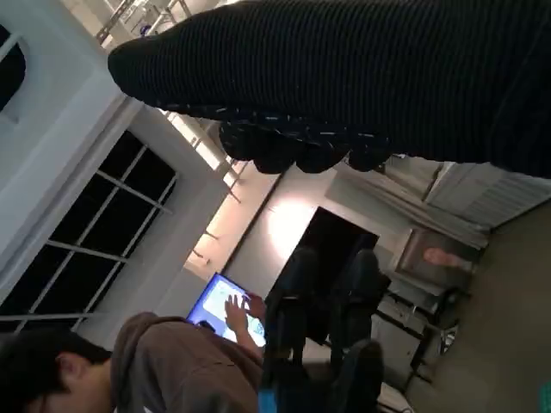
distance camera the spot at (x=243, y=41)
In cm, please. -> 6.9
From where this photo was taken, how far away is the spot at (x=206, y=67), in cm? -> 7.3
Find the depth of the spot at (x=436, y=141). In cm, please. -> 6.1
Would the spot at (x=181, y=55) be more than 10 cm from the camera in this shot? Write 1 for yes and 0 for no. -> 0
